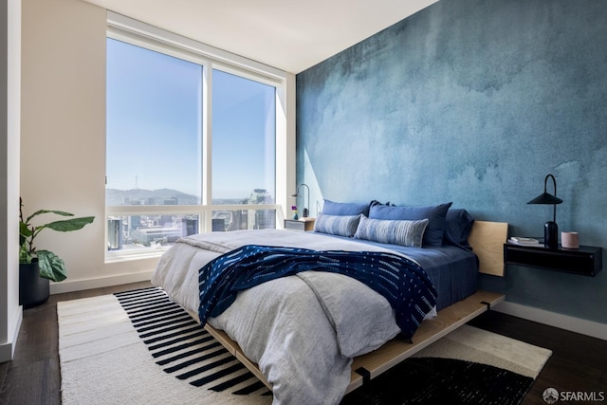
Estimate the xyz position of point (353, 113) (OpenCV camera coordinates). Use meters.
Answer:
(0.69, -1.23, 4.25)

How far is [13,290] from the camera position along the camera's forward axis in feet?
7.29

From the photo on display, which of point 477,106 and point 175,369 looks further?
point 477,106

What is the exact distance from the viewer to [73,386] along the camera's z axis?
1.67m

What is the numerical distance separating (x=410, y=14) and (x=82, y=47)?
368 centimetres

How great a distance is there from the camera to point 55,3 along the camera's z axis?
3.25 meters

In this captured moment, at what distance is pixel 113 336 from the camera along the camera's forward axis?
89.4 inches

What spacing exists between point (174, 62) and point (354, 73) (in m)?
2.46

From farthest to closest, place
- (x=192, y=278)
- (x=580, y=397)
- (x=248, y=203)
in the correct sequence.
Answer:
(x=248, y=203) > (x=192, y=278) > (x=580, y=397)

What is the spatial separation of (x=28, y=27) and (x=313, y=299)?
3940 mm

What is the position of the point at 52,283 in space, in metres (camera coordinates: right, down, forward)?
(-2.63, 0.84, 3.23)

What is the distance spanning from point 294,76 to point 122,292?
4.13 metres

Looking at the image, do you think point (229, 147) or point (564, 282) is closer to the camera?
point (564, 282)

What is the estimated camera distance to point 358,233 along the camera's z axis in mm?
3248

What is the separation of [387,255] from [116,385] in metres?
1.76

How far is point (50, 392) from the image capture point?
1.63m

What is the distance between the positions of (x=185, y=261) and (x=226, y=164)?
237 centimetres

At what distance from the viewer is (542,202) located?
232cm

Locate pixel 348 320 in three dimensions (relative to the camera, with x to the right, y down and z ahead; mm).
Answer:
(224, 584, 1529)

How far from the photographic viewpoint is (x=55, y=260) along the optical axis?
287 centimetres

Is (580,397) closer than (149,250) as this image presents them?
Yes

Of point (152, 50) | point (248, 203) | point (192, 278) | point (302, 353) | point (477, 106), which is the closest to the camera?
point (302, 353)

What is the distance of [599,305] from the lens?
2.32 m
